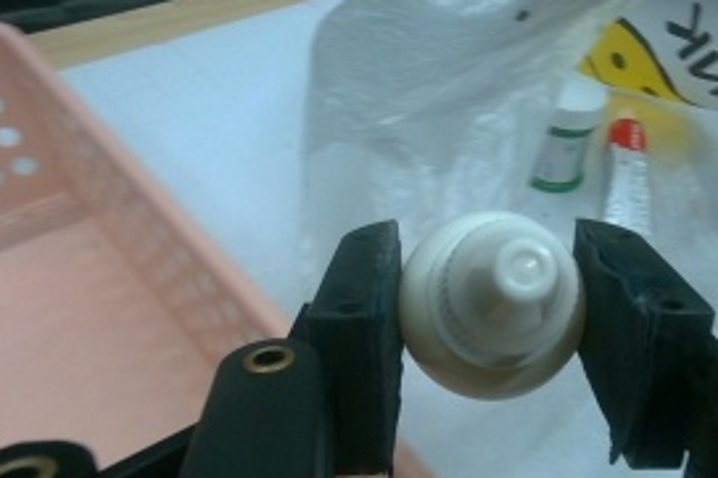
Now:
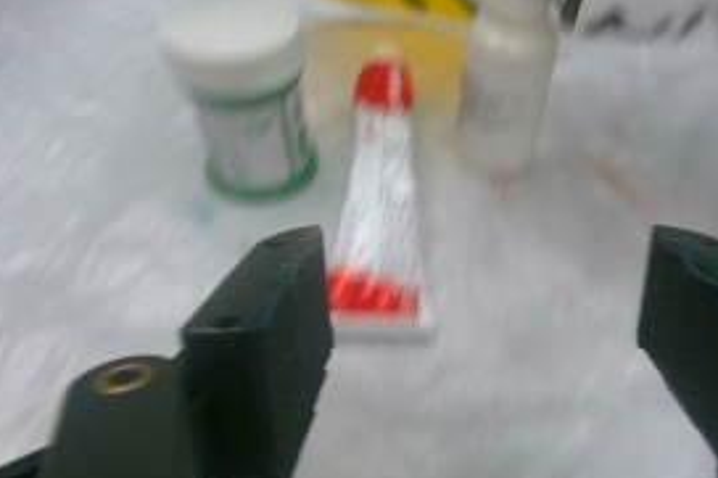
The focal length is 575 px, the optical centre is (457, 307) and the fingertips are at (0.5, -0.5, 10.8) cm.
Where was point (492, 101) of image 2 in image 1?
[692, 153]
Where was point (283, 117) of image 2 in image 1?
[582, 145]
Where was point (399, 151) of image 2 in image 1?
[641, 175]
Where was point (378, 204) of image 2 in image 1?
[629, 203]
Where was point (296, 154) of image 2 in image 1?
[578, 168]
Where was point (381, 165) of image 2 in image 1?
[631, 181]
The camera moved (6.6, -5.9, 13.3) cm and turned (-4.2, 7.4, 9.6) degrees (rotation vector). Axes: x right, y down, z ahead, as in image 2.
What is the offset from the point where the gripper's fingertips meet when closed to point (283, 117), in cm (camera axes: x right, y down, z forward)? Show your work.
Match in image 1: (582, 145)
Lens distortion: small
Corrected for the turn = (582, 145) rotated by (4.2, -7.4, -9.6) degrees = (476, 89)
Disparity in x = 476 − 283 = 193 px
Pixels from centre = 476 − 457 = 19 px
Depth = (focal length × move right − pixels from centre × move ahead) / disparity = (575 × 6.6 − 19 × 13.3) / 193 = (3795 − 252.7) / 193 = 3542.3 / 193 = 18.4 cm
Right of the camera = (x − centre x) × depth / focal length = (283 − 457) × 18.4 / 575 = -5.6 cm
Down from the camera = (y − centre y) × depth / focal length = (117 − 307) × 18.4 / 575 = -6.1 cm
Offset = (right, down, depth) − fingertips = (-5.6, -6.1, 18.4) − (0.5, -0.5, 10.8) = (-6.1, -5.6, 7.6) cm
Between the fingers? no
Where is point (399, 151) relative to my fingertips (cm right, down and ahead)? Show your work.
Match in image 1: (641, 175)
Lens distortion: small
Corrected for the turn = (641, 175) rotated by (4.2, -7.4, -9.6) degrees = (538, 112)
Disparity in x = 538 − 399 = 139 px
Pixels from centre = 538 − 457 = 81 px
Depth = (focal length × move right − pixels from centre × move ahead) / disparity = (575 × 6.6 − 81 × 13.3) / 139 = (3795 − 1077.3) / 139 = 2717.7 / 139 = 19.6 cm
Right of the camera = (x − centre x) × depth / focal length = (399 − 457) × 19.6 / 575 = -2.0 cm
Down from the camera = (y − centre y) × depth / focal length = (151 − 307) × 19.6 / 575 = -5.3 cm
Offset = (right, down, depth) − fingertips = (-2.0, -5.3, 19.6) − (0.5, -0.5, 10.8) = (-2.5, -4.8, 8.8) cm
Between the fingers? no
